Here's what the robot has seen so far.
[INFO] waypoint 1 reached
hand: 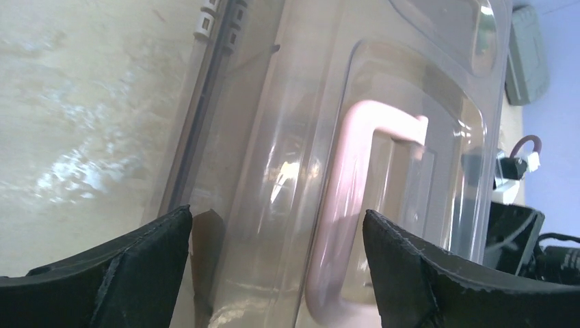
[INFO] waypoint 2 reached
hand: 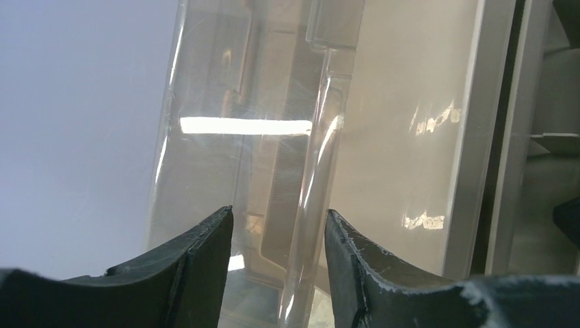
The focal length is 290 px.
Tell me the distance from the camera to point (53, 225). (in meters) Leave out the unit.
0.454

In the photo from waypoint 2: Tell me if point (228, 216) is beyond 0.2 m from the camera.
No

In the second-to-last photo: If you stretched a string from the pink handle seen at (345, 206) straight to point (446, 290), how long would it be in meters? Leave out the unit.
0.066

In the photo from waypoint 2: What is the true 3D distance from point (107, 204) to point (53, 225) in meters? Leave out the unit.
0.077

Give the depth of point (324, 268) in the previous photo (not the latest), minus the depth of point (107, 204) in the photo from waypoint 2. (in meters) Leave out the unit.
-0.375

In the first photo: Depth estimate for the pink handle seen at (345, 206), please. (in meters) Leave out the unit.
0.133

